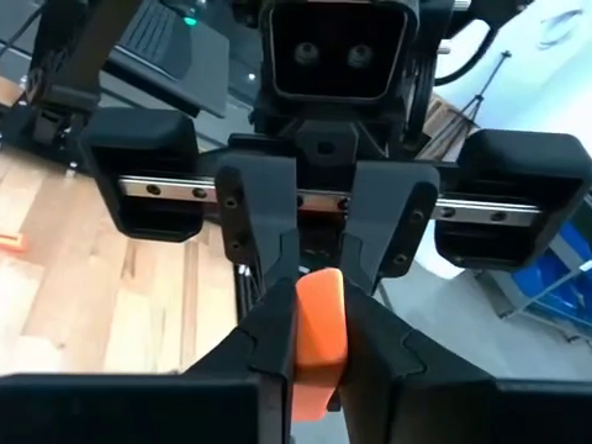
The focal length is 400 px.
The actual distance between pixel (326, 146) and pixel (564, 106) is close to 157.7 inches.
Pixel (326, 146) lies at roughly 6.5 inches from the camera.
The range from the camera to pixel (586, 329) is 140.7 inches.
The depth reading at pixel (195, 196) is 6.8 inches.
